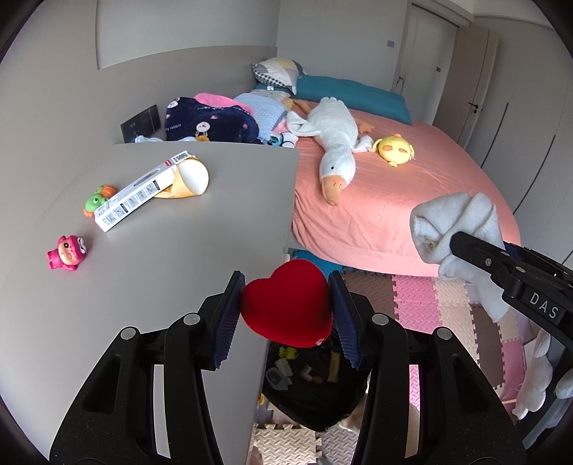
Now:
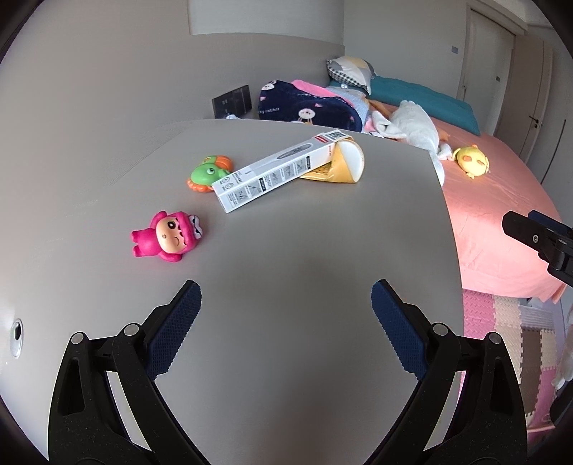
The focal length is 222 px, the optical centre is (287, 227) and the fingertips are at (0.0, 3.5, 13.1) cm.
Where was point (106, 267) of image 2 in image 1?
[37, 279]
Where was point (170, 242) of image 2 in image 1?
[66, 257]
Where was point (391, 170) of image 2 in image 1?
[243, 177]
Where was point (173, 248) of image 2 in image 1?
[68, 261]
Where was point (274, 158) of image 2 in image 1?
[132, 186]
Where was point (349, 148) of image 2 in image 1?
[189, 167]
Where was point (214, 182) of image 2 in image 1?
[96, 209]
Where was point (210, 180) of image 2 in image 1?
[95, 208]
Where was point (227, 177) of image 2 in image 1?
[103, 205]
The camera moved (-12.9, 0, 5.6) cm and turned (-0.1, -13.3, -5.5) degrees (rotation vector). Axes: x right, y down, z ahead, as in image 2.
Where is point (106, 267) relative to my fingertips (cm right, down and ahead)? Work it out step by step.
Match in image 1: (37, 279)
Lens distortion: too large to triangulate
Estimated depth ≈ 17.5 cm
Right of the camera ≈ -19.3 cm
Down from the camera ≈ 4.3 cm
Offset = (right, down, depth) - fingertips = (-19.3, 4.3, 17.5) - (0.0, 3.5, 13.1) = (-19.3, 0.8, 4.4) cm
If I closed now, would that point be between the fingertips? no
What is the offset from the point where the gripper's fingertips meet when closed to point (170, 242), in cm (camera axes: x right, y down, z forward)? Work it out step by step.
Match in image 1: (66, 257)
Lens distortion: too large to triangulate
Estimated depth ≈ 16.3 cm
Right of the camera ≈ -9.6 cm
Down from the camera ≈ 1.2 cm
Offset = (right, down, depth) - fingertips = (-9.6, 1.2, 16.3) - (0.0, 3.5, 13.1) = (-9.6, -2.3, 3.2) cm
If I closed now, would that point be between the fingertips? no
